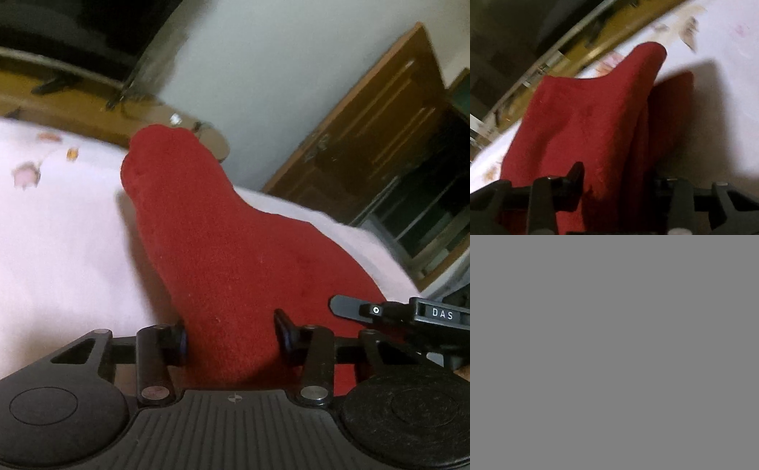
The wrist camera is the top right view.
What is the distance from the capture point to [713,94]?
202 mm

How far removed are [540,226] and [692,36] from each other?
27.8cm

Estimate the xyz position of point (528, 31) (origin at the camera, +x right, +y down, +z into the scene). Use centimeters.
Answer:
(-34.7, -34.8, 86.5)

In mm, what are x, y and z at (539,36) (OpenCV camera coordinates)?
(-304, -327, 886)

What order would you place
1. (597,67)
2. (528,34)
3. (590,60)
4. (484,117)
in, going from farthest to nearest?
(484,117) → (528,34) → (590,60) → (597,67)

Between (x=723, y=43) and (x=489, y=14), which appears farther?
(x=489, y=14)

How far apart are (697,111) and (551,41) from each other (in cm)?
82.7

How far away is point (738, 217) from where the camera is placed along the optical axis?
0.062 m

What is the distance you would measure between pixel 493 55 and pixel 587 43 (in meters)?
0.485

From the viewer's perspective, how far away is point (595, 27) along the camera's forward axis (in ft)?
2.720

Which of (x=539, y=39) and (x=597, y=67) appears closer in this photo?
(x=597, y=67)

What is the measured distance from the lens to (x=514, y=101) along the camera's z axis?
3.892ft

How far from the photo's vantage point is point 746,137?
157 mm

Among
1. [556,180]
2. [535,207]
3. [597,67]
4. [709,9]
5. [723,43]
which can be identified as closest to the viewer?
[535,207]

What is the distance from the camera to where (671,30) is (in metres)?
0.319

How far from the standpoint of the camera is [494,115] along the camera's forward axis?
1282 millimetres

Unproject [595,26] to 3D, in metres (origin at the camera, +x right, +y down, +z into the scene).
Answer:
(-0.069, -0.334, 0.823)

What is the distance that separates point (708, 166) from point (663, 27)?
0.801 feet

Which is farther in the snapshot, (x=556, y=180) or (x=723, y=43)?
(x=723, y=43)

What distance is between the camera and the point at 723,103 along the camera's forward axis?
18.9cm

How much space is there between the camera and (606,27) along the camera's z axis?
79.3 cm

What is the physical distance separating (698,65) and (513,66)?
0.961m

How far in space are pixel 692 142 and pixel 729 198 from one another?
117 millimetres
